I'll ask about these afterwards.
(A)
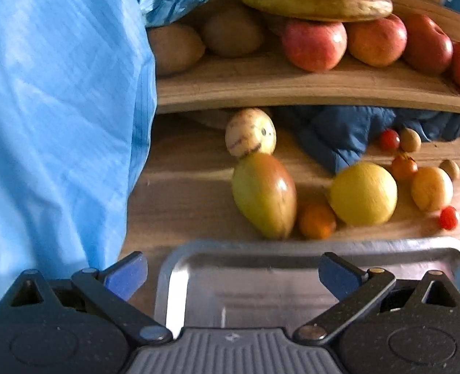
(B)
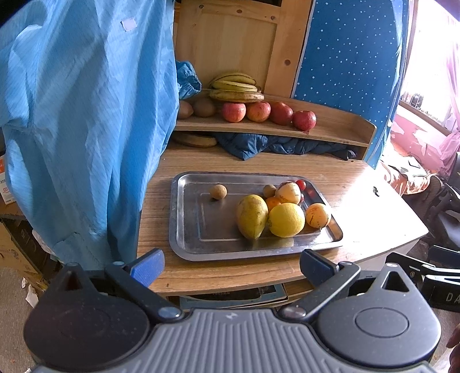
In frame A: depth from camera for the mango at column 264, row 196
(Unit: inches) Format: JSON {"result_in": 8.1}
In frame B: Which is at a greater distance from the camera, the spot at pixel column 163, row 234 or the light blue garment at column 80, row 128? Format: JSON {"result": "spot at pixel column 163, row 234"}
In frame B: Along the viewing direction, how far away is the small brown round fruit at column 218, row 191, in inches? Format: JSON {"result_in": 14.8}
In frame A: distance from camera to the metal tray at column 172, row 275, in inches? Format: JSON {"result_in": 8.1}
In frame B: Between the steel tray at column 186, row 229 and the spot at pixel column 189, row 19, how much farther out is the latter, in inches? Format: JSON {"result_in": 2.6}
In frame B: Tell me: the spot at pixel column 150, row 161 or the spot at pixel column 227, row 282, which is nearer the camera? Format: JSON {"result": "spot at pixel column 227, row 282"}
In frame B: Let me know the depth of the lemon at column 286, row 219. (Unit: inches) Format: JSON {"result_in": 12.3}
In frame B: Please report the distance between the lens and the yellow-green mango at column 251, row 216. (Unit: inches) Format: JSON {"result_in": 12.1}
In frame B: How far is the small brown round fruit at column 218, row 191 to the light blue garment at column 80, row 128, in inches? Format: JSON {"result_in": 9.9}
